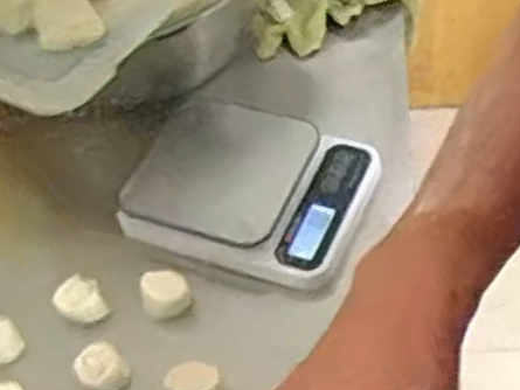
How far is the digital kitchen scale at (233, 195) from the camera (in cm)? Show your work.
Edge pixels: (147, 154), (356, 232)
True size ≈ 18.7 cm
Size in the image = √((356 - 147)² + (232 - 154)²) = 223 px
Focal length ≈ 870 px
Depth = focal length · true size / size in the image = 870 · 18.7 / 223 = 73.0 cm
